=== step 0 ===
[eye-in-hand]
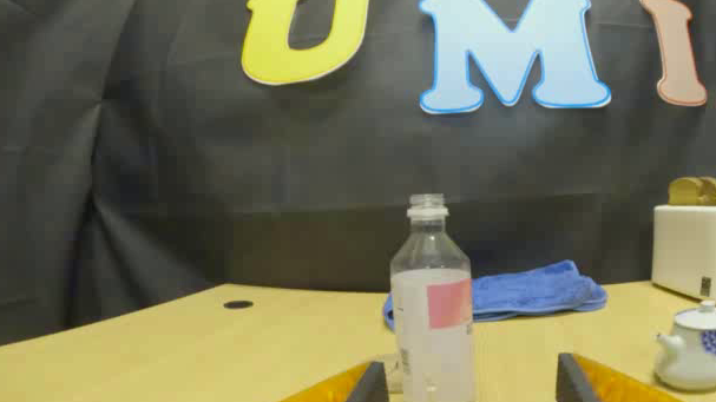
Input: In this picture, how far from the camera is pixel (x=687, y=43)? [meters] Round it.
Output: 0.53
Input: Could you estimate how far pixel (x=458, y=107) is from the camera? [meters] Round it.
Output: 0.67
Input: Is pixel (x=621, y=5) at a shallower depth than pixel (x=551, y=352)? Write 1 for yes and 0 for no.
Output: 0
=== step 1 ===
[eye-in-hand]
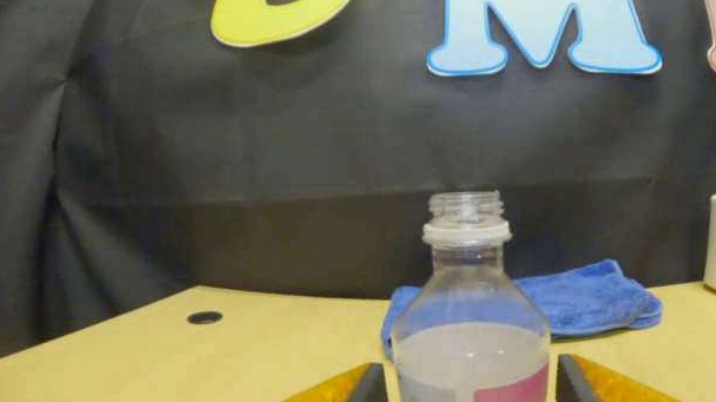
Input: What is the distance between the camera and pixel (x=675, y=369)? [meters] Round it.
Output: 0.23
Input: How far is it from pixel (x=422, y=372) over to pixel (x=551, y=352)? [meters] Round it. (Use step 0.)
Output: 0.21
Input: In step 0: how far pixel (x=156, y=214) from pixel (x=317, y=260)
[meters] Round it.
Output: 0.46
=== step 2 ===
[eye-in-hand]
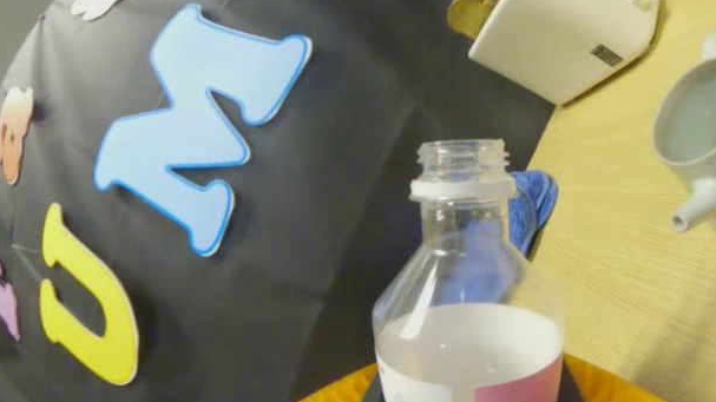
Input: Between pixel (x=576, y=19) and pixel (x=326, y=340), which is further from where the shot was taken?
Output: pixel (x=326, y=340)
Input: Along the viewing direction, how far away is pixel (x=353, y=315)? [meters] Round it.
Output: 0.53
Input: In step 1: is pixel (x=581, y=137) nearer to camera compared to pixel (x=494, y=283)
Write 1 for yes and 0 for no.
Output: 0
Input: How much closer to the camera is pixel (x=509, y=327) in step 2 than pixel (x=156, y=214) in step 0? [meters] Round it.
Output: 0.77
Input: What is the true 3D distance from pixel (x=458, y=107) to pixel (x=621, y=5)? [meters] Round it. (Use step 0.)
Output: 0.49
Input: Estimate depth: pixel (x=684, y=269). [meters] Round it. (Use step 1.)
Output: 0.43
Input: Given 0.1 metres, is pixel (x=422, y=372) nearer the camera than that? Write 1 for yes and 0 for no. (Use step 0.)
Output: 0
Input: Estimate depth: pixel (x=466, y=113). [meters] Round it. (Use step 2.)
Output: 0.51
